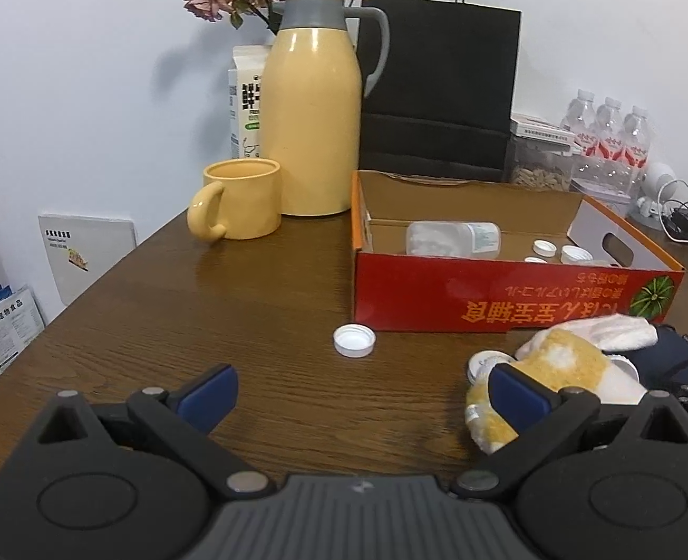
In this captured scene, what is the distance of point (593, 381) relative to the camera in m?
0.190

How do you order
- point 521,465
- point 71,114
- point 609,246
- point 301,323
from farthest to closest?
point 71,114 > point 609,246 > point 301,323 > point 521,465

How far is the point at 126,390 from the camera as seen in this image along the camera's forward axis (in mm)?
238

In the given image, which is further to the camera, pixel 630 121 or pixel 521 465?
pixel 630 121

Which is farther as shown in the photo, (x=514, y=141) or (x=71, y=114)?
(x=71, y=114)

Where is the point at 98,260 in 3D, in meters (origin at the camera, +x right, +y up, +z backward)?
(-0.691, 0.050, -0.952)

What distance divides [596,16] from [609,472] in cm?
79.3

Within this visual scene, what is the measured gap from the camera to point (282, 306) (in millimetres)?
336

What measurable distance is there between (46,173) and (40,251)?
288 millimetres

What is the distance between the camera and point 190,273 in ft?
1.243

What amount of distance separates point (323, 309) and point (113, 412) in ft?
0.834

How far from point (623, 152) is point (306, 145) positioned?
0.572 m

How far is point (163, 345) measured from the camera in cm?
28.3

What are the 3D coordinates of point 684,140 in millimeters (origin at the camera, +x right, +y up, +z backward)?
(706, 289, -550)

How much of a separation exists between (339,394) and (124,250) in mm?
896

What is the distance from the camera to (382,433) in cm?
22.3

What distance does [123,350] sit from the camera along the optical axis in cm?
27.3

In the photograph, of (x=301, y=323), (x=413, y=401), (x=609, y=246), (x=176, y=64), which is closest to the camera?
(x=413, y=401)

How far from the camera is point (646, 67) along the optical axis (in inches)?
19.95

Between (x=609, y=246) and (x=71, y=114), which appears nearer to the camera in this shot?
(x=609, y=246)

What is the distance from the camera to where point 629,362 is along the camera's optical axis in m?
0.216

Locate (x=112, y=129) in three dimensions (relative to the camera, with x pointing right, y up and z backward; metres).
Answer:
(-0.554, 0.351, -0.767)

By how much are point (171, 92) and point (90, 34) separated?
1.015ft
